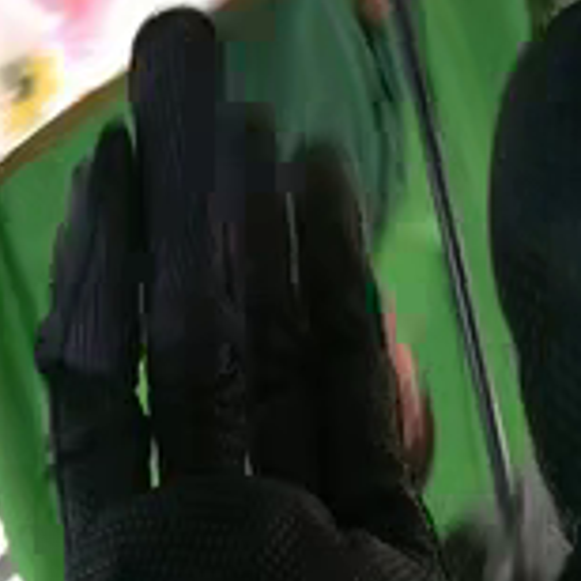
The image puts point [492, 315] at a depth of 4.6 feet.
The distance between the camera and point [484, 394] comes out to 1.8 feet.
The image puts point [431, 24] at a depth of 4.2 feet.
Point [35, 39] sits 0.8 feet from the camera.
Point [454, 443] is at a depth of 4.7 feet.
